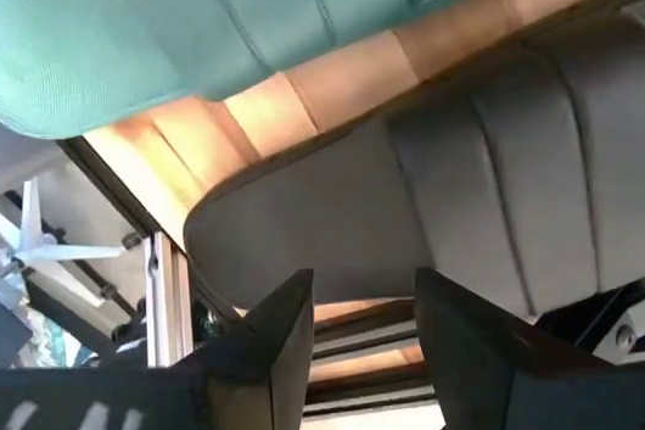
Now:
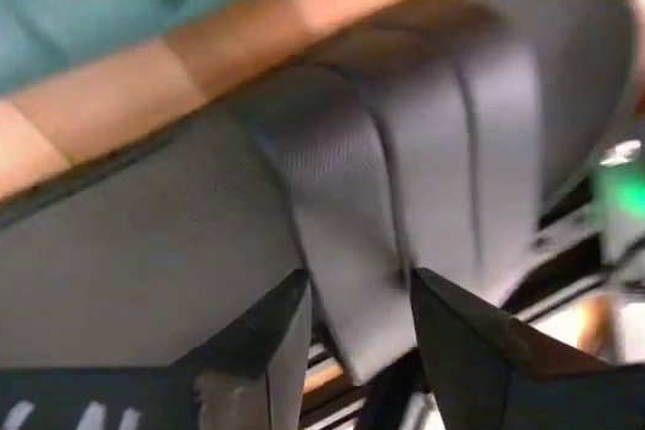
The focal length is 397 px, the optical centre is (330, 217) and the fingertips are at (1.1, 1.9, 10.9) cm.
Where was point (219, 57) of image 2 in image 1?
[435, 44]
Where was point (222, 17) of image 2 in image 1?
[447, 11]
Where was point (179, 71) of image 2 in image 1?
[399, 55]
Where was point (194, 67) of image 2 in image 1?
[411, 52]
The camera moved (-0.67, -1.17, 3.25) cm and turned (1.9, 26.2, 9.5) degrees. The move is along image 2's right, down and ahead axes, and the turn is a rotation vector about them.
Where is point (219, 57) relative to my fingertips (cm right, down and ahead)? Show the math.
In image 1: (435, 44)
Lens distortion: small
Corrected for the turn = (435, 44) rotated by (-1.9, -26.2, -9.5) degrees = (222, 60)
Disparity in x = 222 - 219 = 3 px, too small to triangulate
Estimated depth ~ 13.9 cm
Right of the camera = (x - centre x) * depth / focal length = (219 - 330) * 13.9 / 397 = -3.9 cm
Down from the camera = (y - centre y) * depth / focal length = (57 - 217) * 13.9 / 397 = -5.6 cm
From the fingertips = (right, down, depth) - fingertips = (-3.9, -5.6, 13.9) - (1.1, 1.9, 10.9) = (-5.0, -7.5, 3.0) cm
Between the fingers? no
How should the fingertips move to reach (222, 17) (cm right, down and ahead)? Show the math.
In image 1: (447, 11)
Lens distortion: small, but the point shifts too little to triangulate reliably
Estimated depth ~ 13.3 cm
Right of the camera = (x - centre x) * depth / focal length = (222 - 330) * 13.3 / 397 = -3.6 cm
Down from the camera = (y - centre y) * depth / focal length = (17 - 217) * 13.3 / 397 = -6.7 cm
From the fingertips = (right, down, depth) - fingertips = (-3.6, -6.7, 13.3) - (1.1, 1.9, 10.9) = (-4.7, -8.6, 2.4) cm
Between the fingers? no
